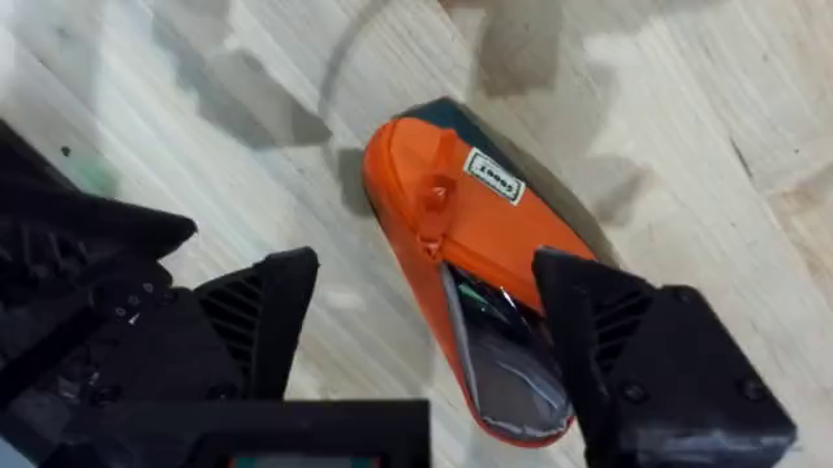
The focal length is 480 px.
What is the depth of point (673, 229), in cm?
31.2
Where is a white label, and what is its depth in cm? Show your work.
Position in the image: (482, 167)
Edge pixels: (468, 157), (521, 194)
Size in the image = √((521 - 468)² + (194 - 157)²) = 65 px
Actual size ≈ 3.7 cm
Distance from the camera = focal length × actual size / size in the image = 480 × 3.7 / 65 = 27.3 cm
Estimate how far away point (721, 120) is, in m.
0.280
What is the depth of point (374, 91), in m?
0.297
